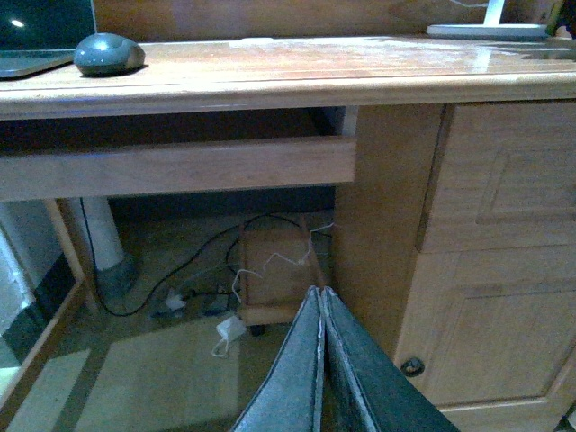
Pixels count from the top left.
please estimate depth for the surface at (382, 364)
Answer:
about 0.072 m
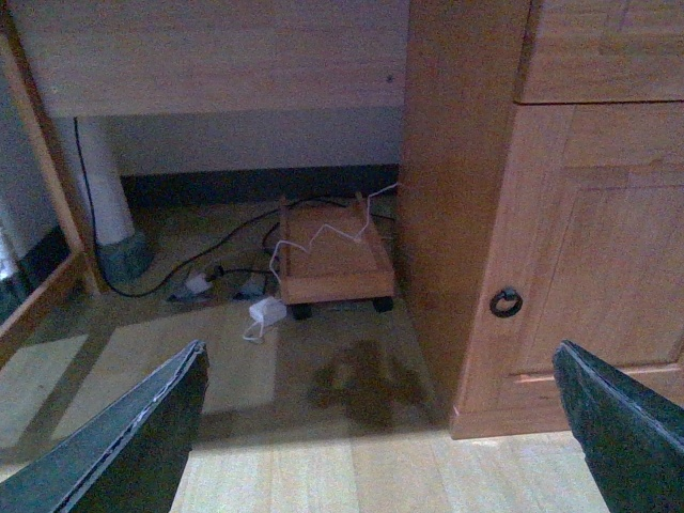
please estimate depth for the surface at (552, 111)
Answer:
about 0.397 m
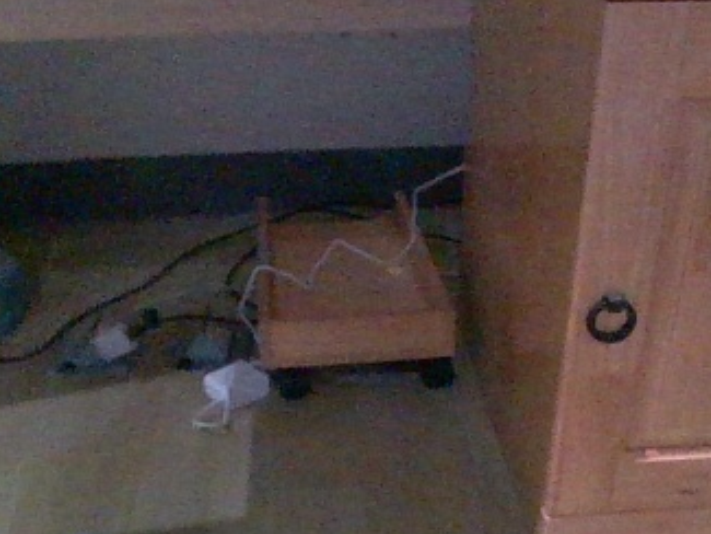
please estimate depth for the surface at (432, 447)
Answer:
about 1.014 m
